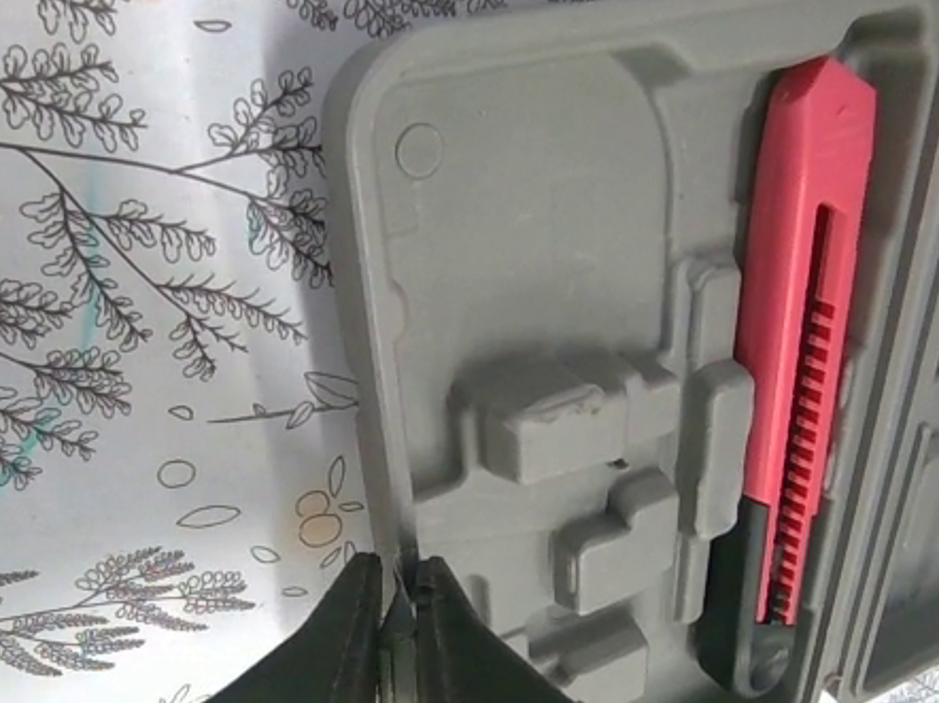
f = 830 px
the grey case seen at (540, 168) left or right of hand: Right.
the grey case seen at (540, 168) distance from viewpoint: 14cm.
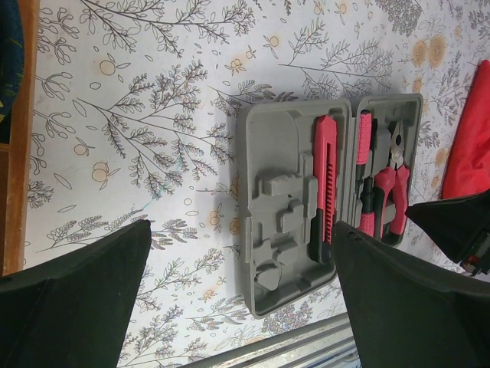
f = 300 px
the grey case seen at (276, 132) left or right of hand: Right.
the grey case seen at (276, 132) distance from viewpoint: 27cm.
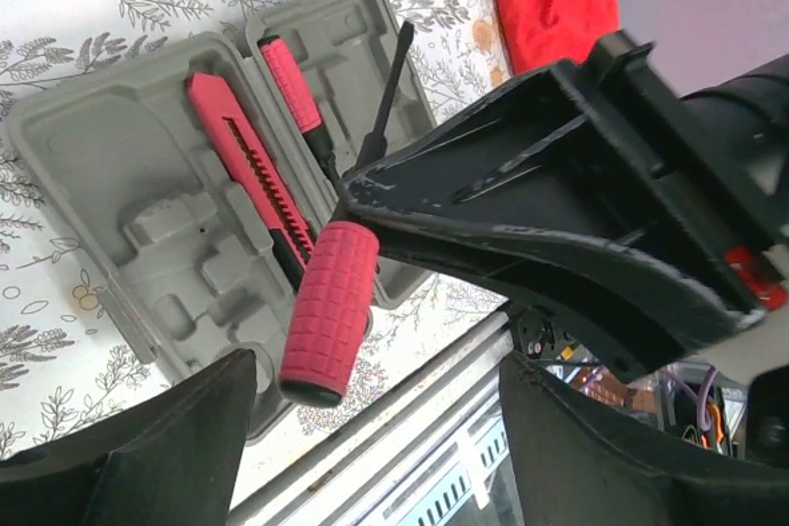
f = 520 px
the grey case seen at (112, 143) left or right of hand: Left.
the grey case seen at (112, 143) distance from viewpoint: 26cm.
